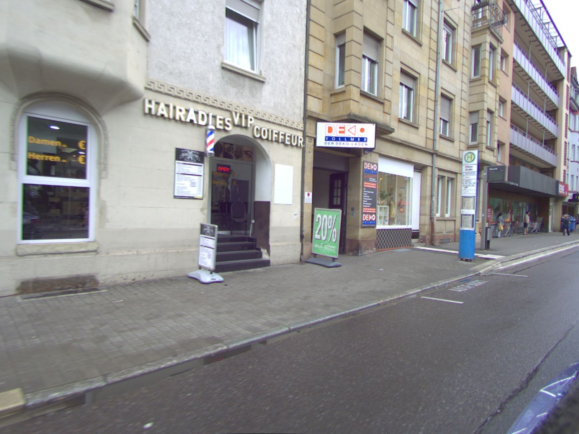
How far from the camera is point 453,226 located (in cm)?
1805

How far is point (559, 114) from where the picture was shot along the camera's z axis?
35.6 metres

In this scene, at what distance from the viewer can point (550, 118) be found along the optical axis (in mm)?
31985

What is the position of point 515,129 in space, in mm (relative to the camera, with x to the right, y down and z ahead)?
(14770, -5525, 24643)

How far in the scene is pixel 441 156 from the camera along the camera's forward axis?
1651 centimetres

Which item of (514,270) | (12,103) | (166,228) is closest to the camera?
(12,103)

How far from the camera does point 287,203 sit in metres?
9.68

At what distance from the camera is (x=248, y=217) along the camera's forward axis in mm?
11323

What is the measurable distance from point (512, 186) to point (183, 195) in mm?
25046

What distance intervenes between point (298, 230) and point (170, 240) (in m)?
3.88

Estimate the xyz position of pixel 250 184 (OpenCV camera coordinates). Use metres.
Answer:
(-1.24, -0.98, 11.34)

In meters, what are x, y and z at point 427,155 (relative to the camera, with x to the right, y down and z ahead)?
(5.83, -2.50, 15.63)

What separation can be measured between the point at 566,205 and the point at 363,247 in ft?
147

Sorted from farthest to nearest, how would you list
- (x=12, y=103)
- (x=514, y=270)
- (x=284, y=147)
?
(x=514, y=270) > (x=284, y=147) > (x=12, y=103)

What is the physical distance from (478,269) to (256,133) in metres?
7.21

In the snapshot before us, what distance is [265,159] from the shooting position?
9.40 meters

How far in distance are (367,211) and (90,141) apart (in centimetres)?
884

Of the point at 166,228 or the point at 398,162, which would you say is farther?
the point at 398,162

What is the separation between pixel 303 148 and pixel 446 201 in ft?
33.7

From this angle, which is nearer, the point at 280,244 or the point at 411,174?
the point at 280,244

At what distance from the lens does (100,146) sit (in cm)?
623

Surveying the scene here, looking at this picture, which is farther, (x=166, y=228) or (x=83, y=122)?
(x=166, y=228)

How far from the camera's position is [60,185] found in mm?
5915
